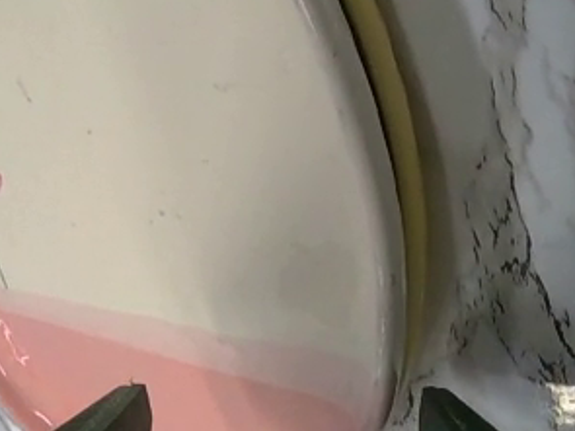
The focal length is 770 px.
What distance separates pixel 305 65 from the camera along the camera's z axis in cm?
13.4

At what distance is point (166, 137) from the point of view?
0.541 feet

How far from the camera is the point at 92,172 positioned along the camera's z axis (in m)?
0.19

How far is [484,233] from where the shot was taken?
0.14m

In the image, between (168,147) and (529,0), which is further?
(168,147)

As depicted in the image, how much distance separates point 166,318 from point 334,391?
0.05 m

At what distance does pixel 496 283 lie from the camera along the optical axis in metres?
0.14

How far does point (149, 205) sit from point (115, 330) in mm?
47

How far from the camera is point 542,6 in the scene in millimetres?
118

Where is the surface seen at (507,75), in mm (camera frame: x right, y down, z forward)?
(36, -22, 126)

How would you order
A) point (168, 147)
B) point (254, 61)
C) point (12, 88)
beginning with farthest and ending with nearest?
point (12, 88)
point (168, 147)
point (254, 61)

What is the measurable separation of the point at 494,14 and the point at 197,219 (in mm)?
76

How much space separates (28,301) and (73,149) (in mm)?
65

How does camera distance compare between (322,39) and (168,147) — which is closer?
(322,39)

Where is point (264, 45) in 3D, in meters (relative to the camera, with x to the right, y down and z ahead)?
(-0.004, -0.029, 0.138)

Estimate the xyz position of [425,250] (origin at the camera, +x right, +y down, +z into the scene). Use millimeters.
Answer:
(27, 7, 146)

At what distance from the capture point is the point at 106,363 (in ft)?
0.71

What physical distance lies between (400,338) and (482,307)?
1.7cm

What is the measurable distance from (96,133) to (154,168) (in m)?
0.02

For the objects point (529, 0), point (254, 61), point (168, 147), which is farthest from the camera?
point (168, 147)

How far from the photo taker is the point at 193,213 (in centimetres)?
16.9

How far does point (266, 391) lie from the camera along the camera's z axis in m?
0.17

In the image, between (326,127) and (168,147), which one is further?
(168,147)
